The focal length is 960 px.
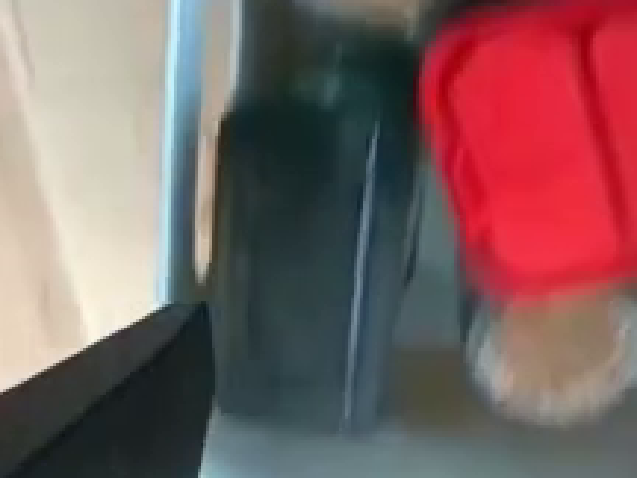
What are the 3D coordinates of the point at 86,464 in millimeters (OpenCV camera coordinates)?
(-18, 18, 81)

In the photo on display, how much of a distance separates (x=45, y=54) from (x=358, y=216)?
0.114 m

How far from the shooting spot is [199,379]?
4.12 inches

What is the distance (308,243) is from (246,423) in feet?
0.123

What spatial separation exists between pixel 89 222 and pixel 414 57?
0.372 feet

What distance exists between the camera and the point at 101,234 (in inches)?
10.06

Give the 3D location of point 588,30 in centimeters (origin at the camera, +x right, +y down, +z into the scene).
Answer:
(4.1, -3.2, 14.2)

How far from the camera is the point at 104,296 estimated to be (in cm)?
26.1

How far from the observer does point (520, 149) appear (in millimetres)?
147

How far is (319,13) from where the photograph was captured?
0.579 feet

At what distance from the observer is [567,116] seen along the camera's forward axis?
0.145 metres

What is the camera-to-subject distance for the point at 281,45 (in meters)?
0.182

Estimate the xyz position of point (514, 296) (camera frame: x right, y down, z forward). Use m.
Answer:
(0.033, 0.010, 0.158)

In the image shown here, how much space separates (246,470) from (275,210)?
4.8cm

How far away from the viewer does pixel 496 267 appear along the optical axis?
15.4cm

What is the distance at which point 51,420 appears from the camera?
81 millimetres
